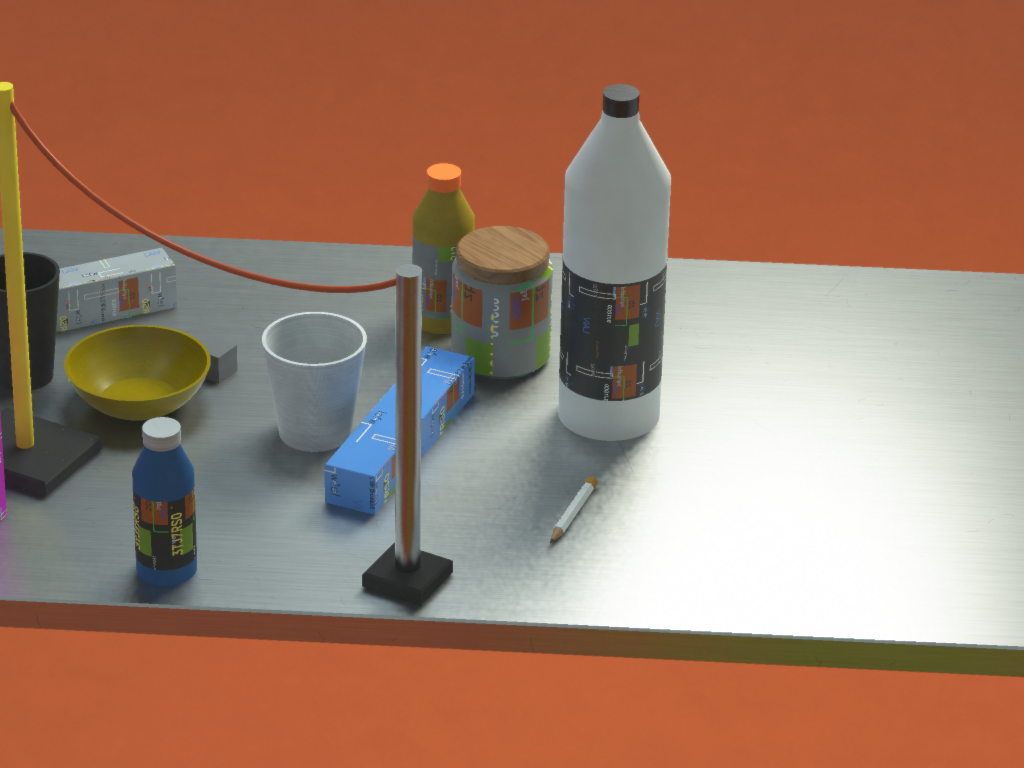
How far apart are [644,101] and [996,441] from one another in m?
2.449

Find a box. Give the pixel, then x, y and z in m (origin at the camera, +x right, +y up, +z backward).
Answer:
(373,439), at (-0.115, -0.046, -3.059)

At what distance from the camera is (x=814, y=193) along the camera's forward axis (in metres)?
5.303

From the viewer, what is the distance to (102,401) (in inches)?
122.35

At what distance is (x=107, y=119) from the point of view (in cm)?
545.7

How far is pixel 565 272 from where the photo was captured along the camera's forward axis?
308.2 centimetres

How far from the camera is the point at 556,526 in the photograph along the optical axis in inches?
118.36

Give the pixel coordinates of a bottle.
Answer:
(614, 277)

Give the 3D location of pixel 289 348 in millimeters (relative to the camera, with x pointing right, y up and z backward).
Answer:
(-190, 30, -3128)

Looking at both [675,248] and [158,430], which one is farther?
[675,248]

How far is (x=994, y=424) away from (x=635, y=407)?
31.5cm

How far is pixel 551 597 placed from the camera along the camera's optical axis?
9.633ft

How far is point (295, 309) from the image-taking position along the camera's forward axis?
331.2 centimetres

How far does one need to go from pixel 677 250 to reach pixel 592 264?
211.3 centimetres

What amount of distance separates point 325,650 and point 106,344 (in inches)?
46.89

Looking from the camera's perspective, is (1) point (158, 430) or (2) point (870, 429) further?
(2) point (870, 429)

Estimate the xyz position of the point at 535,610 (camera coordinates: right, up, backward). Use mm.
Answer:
(19, -180, -2920)

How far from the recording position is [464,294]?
3182mm
